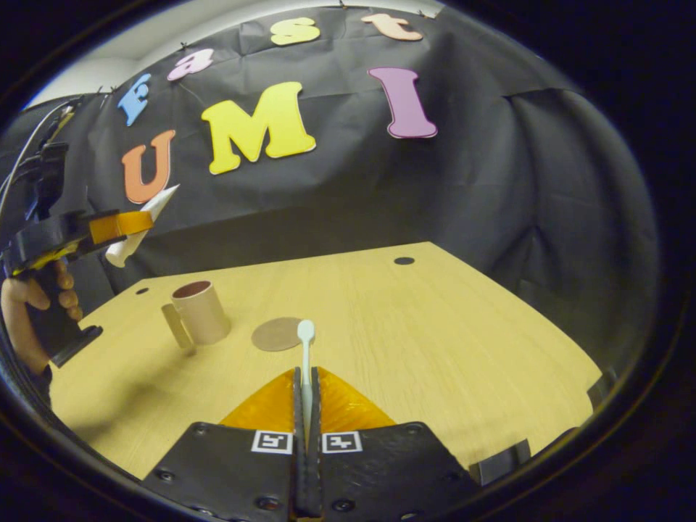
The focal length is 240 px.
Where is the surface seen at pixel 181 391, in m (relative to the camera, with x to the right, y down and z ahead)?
(-0.211, 0.200, 0.198)

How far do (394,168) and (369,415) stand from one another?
68.7 centimetres

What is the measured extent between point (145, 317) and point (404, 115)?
0.959 metres

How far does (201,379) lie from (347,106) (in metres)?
0.816

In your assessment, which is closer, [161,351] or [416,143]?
[161,351]

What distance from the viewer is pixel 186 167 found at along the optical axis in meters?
0.609

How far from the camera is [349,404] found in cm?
9.4

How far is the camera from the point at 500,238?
2.306 ft

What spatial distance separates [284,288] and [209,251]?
1.295ft

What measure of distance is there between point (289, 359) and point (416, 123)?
2.414 ft

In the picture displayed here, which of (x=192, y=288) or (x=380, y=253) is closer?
(x=192, y=288)

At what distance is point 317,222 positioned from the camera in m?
0.698

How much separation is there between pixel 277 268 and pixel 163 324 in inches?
14.99

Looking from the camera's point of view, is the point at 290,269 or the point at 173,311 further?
the point at 290,269

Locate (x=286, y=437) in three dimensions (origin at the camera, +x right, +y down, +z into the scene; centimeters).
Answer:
(-1.9, 7.4, 5.9)

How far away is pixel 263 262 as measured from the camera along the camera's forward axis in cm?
73.8

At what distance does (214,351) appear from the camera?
0.958ft

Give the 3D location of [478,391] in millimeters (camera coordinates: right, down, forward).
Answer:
(154, 158, 187)

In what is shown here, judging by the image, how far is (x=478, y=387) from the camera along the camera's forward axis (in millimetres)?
192

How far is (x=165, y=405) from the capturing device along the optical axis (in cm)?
16.5

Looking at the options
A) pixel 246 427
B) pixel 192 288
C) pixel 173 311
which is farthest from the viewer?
pixel 192 288

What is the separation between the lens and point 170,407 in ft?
0.543

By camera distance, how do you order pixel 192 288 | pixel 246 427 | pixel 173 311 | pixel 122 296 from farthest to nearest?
pixel 122 296
pixel 192 288
pixel 173 311
pixel 246 427
